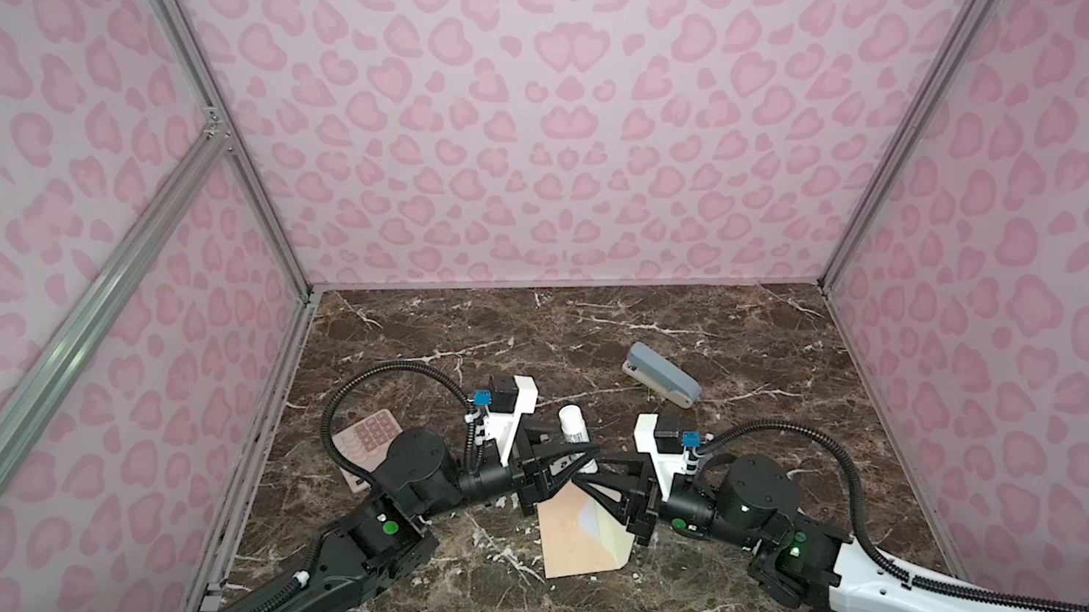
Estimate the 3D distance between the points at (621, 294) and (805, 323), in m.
0.39
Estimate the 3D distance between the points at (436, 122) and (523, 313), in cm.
41.8
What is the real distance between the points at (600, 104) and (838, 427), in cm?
72.1
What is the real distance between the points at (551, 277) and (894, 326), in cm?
69.6
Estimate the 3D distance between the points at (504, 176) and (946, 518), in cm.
98.8
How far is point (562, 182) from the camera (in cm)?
107.8
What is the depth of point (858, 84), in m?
0.93
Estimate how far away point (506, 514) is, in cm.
90.3
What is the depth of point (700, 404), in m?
1.03
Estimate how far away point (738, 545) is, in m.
0.59
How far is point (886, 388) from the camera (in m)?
1.09
